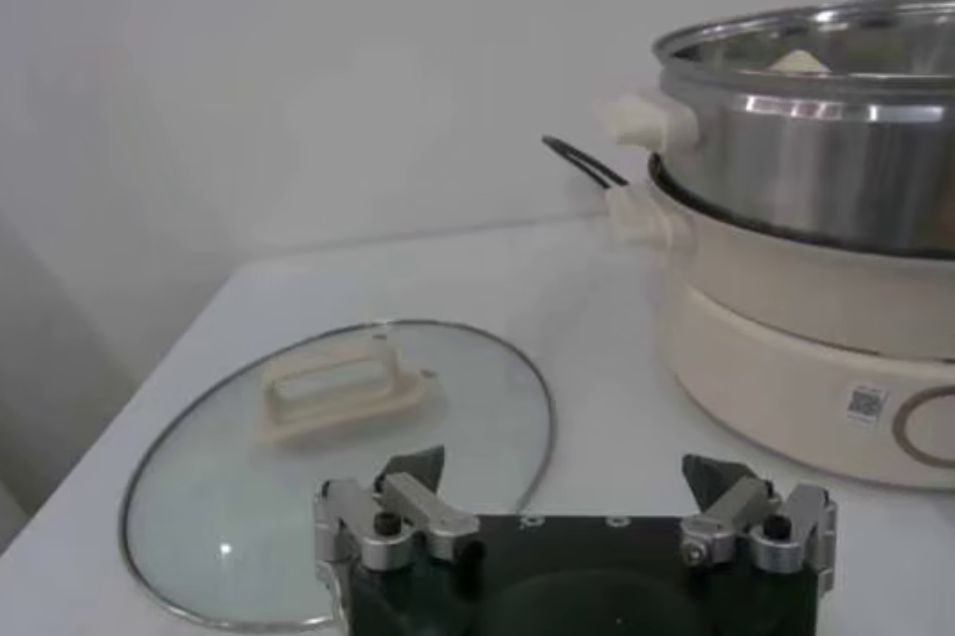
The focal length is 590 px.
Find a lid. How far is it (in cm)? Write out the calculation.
Pixel: (383, 390)
Edge pixels: (139, 580), (524, 355)
Size in the image = sqrt((524 - 139)**2 + (580 - 355)**2) = 446 px
Real size ~ 27.4 cm
Distance = focal length * real size / size in the image = 590 * 27.4 / 446 = 36.2 cm
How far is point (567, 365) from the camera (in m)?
0.452
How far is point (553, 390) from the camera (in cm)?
42.8
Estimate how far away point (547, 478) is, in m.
0.357
